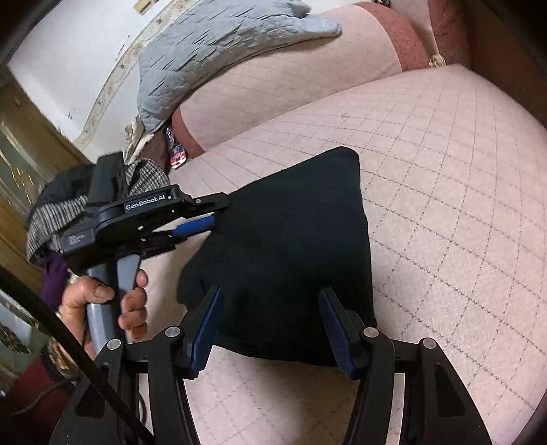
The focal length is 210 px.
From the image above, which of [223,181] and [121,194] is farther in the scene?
[223,181]

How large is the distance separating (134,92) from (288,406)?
47.39 inches

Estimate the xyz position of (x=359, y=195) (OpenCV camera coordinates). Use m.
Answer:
(0.087, -0.039, 0.189)

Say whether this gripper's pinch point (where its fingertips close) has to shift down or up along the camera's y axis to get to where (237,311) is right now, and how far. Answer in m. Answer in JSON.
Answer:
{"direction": "down", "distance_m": 0.033}

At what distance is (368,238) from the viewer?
0.166 meters

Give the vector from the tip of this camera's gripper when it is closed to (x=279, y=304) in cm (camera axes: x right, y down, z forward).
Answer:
(0.7, 2.0, 3.9)

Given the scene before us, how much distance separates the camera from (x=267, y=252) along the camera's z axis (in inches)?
7.78

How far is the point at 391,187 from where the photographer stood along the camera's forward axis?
7.17 inches

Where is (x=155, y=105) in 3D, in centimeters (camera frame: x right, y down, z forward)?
(-37.1, -42.4, 51.0)

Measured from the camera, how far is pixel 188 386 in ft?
0.559

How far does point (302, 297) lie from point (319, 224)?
0.067 meters

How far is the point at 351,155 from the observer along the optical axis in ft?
0.718

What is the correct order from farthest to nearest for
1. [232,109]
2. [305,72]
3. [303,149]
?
[232,109] > [305,72] > [303,149]

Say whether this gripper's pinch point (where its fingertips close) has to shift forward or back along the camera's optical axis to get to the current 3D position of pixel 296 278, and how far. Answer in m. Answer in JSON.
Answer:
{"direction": "forward", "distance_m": 0.042}

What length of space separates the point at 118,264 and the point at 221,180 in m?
0.271

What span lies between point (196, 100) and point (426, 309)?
68.8 centimetres

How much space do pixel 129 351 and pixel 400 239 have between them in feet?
0.642

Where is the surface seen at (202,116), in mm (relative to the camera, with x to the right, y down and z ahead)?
(-198, -353, 524)

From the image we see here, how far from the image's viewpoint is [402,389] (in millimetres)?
88

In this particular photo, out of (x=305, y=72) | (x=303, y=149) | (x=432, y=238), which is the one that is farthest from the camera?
(x=305, y=72)

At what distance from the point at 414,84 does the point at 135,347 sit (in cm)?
51.1

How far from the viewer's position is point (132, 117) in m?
0.522

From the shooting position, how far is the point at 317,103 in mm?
387

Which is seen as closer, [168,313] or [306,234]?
[306,234]

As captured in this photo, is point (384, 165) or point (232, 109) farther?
point (232, 109)

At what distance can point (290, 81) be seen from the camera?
40.7cm

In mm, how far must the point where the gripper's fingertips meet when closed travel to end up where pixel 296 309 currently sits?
42
